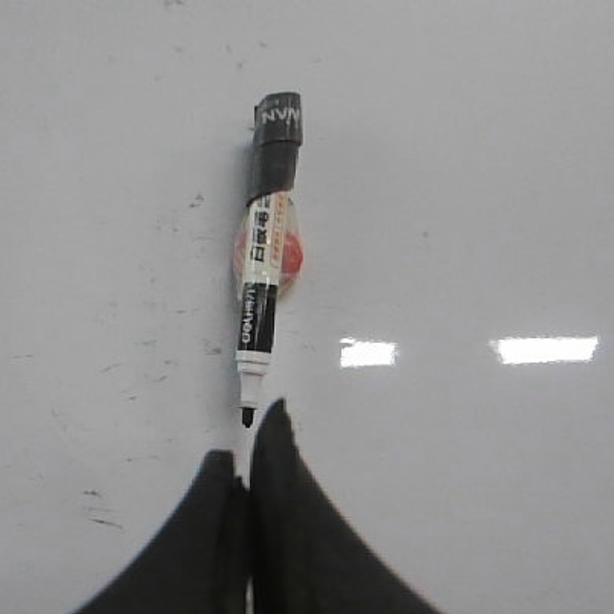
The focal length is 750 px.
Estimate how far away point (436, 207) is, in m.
0.331
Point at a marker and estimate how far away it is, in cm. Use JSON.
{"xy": [279, 110], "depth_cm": 30.4}
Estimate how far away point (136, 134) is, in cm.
33.9
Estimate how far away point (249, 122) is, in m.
0.338
